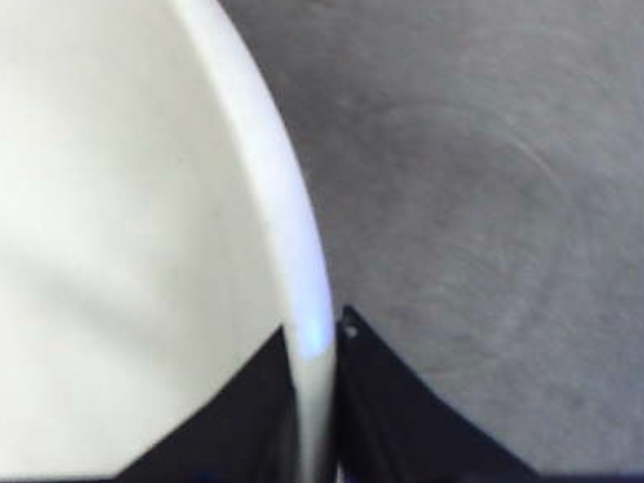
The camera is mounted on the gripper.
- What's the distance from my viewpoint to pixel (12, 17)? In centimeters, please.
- Depth: 18.0 cm.
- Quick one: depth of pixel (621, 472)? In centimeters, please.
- Pixel (621, 472) sits about 29.9 cm away.
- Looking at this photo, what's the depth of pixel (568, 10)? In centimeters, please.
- I'd estimate 30.8 cm.
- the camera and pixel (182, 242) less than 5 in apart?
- No.
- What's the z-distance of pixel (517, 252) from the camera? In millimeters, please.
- Roughly 311 mm.
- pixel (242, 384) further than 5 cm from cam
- Yes.
